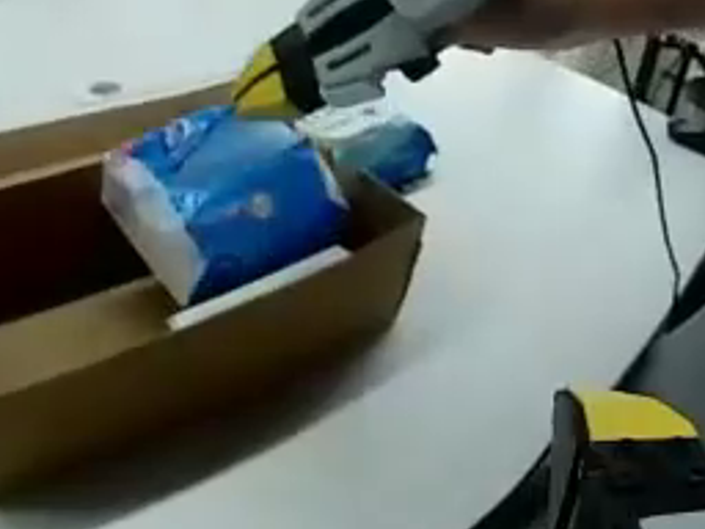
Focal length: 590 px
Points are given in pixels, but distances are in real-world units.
How far is the spot at <100, 53> to the spot at <400, 378>?
Answer: Roughly 61.0 cm.
How far is the spot at <375, 351> to the spot at <279, 103>?
Answer: Roughly 17.1 cm.
How far is the spot at <108, 111> to the spot at <59, 378>?
Answer: Roughly 34.1 cm.
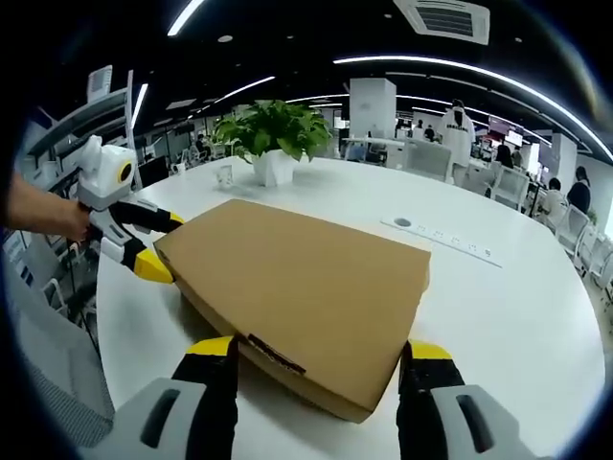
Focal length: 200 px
How far is the spot at <181, 180> to the spot at <422, 323>?
Answer: Roughly 130.7 cm.
How far is the spot at <400, 229> to the spot at <358, 79>?
Answer: Roughly 560.8 cm.
How far is the spot at <389, 149> to the spot at <440, 108>?
Answer: Roughly 424.7 cm.
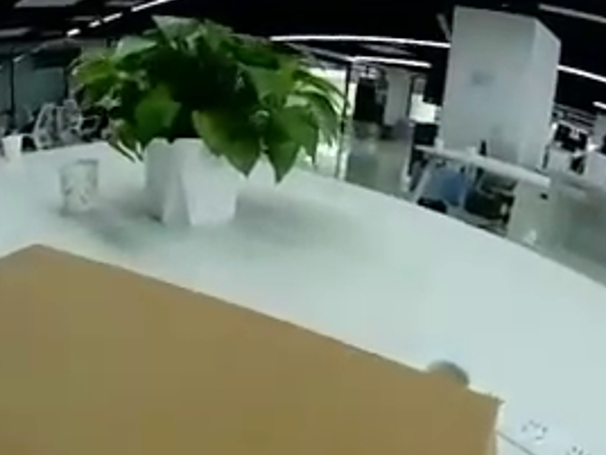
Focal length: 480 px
How far is the spot at <290, 37> to the spot at <211, 89>?
Answer: Roughly 641.0 cm.
How far is the spot at <23, 105> to the spot at <516, 227>?
Answer: Roughly 636.3 cm.
How far is the spot at <451, 30> to the spot at <349, 254>?
Answer: Roughly 571.2 cm.
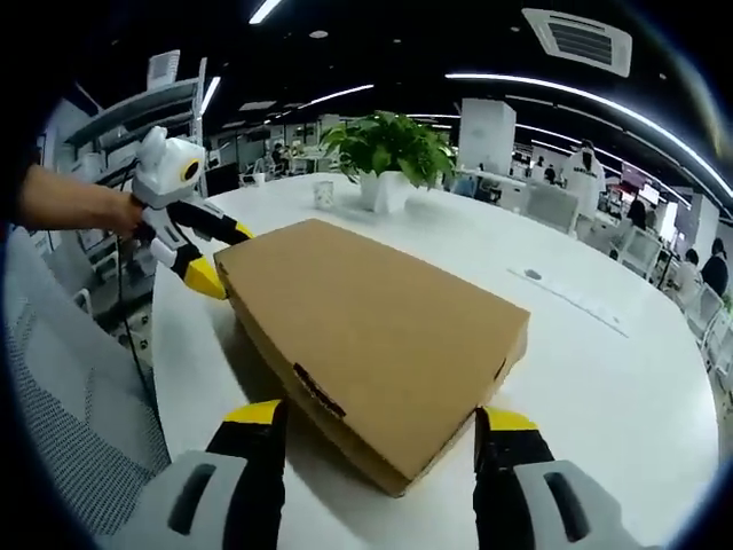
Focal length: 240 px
How far is the spot at <218, 194> to the spot at <481, 232>?
Answer: Roughly 244.9 cm.
How far is the spot at <426, 175> to the spot at <288, 457>?
Answer: Roughly 69.2 cm.
How far is the spot at <280, 463> to the spot at <462, 188>?
Answer: Roughly 432.5 cm.
